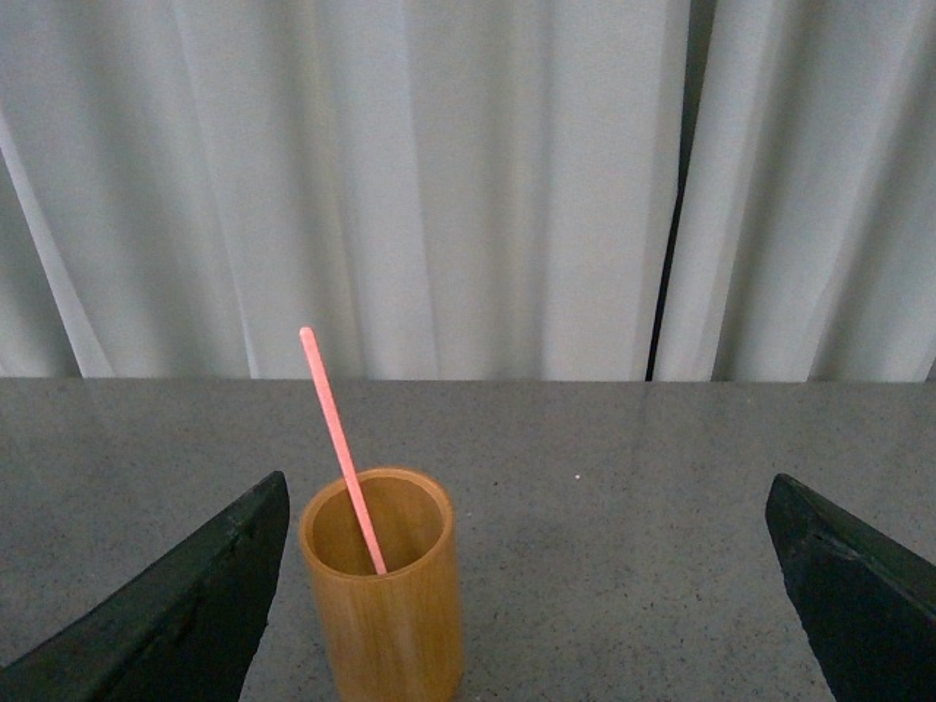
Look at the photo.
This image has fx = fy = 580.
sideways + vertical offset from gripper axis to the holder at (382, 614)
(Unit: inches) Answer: Move 1.9 in left and 6.5 in down.
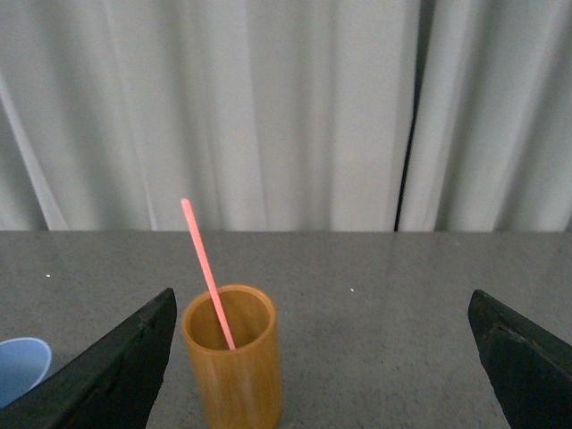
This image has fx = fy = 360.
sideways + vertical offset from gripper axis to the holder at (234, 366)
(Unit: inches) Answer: Move 1.8 in left and 6.1 in down.
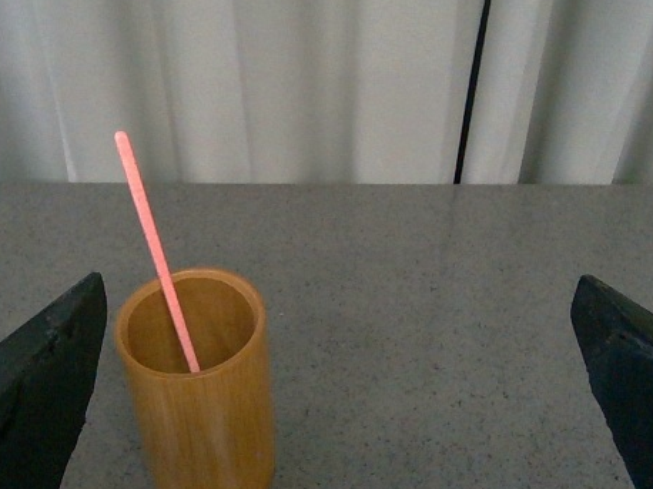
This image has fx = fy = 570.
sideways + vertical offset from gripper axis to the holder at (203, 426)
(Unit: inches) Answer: Move 1.8 in left and 6.9 in down.
